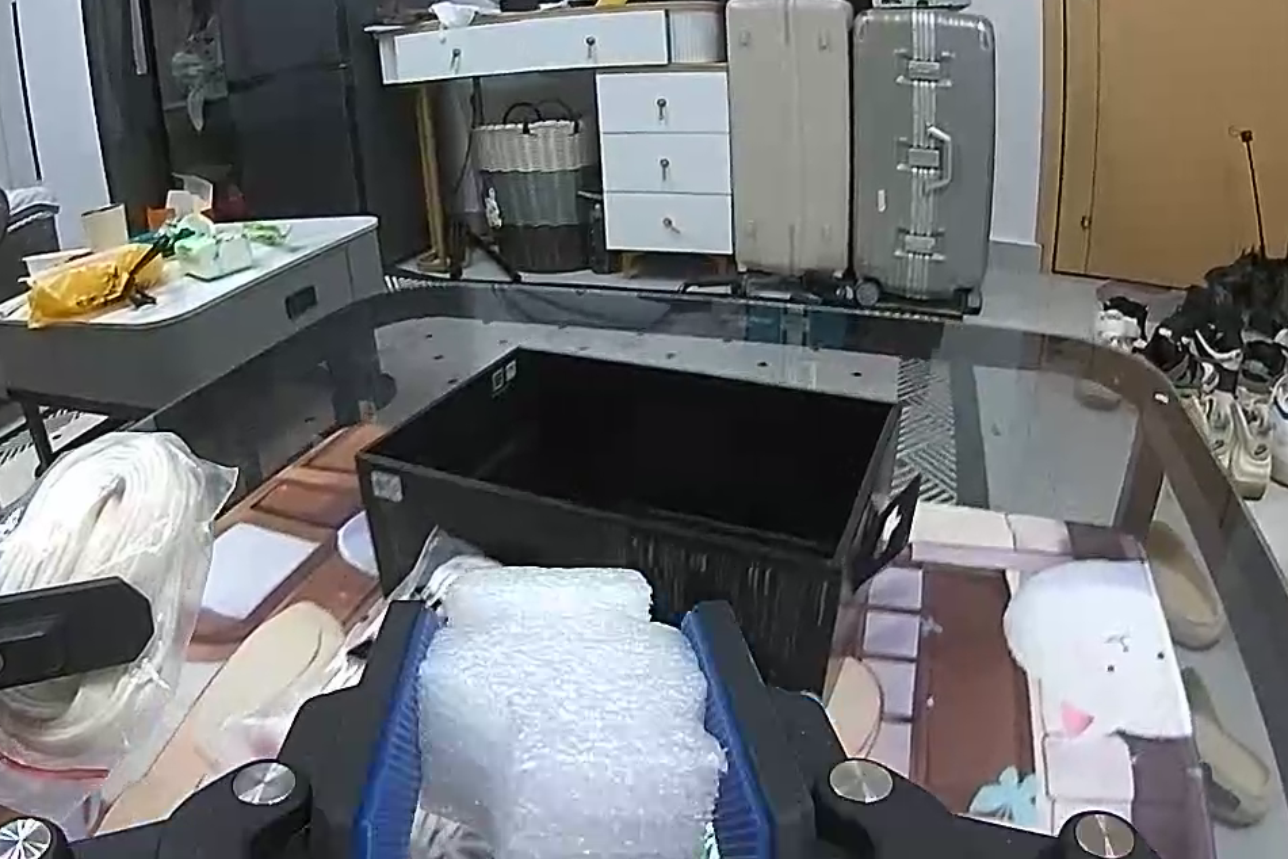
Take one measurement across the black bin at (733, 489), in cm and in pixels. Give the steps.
Actual size ≈ 19.7 cm
Edge pixels: (359, 471), (897, 553)
Size in pixels = √((897 − 359)² + (553 − 471)²) = 544 px
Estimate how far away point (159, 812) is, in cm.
23.4
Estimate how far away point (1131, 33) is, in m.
1.818
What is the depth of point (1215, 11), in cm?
166.4
